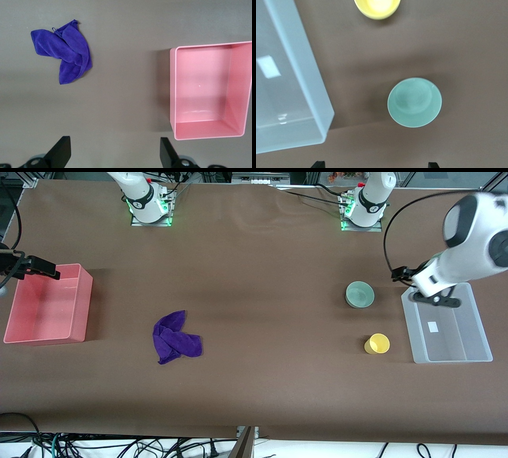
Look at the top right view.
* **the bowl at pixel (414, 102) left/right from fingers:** Right by 3.0 inches.
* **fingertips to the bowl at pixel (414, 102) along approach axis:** 10.9 inches.
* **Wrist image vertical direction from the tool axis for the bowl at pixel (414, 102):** Up.
